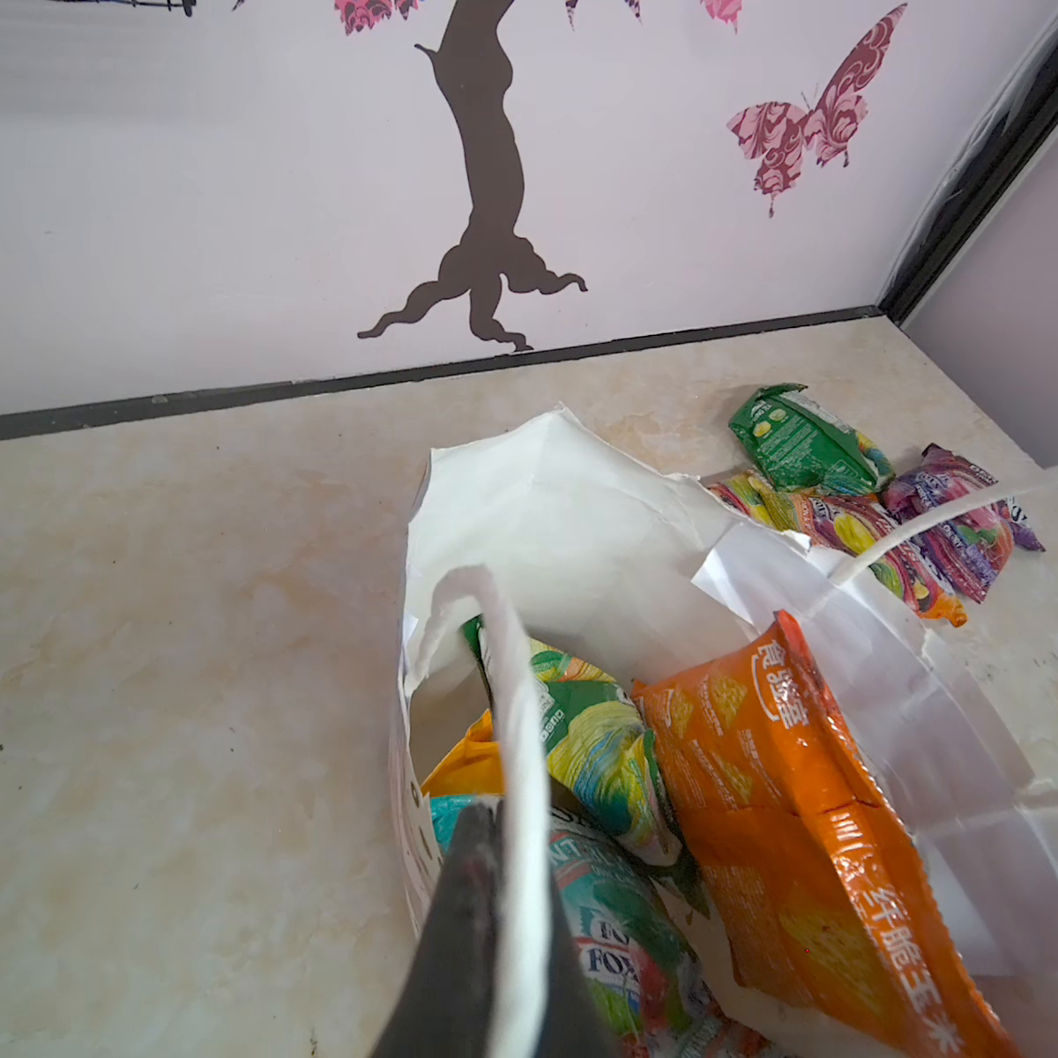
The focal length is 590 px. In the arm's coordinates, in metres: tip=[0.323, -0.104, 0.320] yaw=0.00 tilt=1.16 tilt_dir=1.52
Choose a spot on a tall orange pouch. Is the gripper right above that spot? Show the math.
Tall orange pouch: pixel (800, 843)
Where the gripper would land: (424, 972)
Offset right in the picture: about 0.119 m
Offset up in the picture: about 0.022 m
Picture right, in the arm's axes = (cos(yaw), sin(yaw)) = (cos(0.00), sin(0.00)) = (1.000, 0.000)
Picture up, in the arm's axes = (-sin(yaw), cos(yaw)) = (0.000, 1.000)
Move = offset right * picture right + offset up * picture up = 0.119 * (1.000, 0.000) + 0.022 * (0.000, 1.000) = (0.119, 0.022) m
New position = tip + move = (0.323, -0.104) + (0.119, 0.022) = (0.442, -0.082) m
Distance to move = sqrt(0.119^2 + 0.022^2) = 0.121 m
Lined up (within 0.02 m)? 0.121 >= 0.02, so no
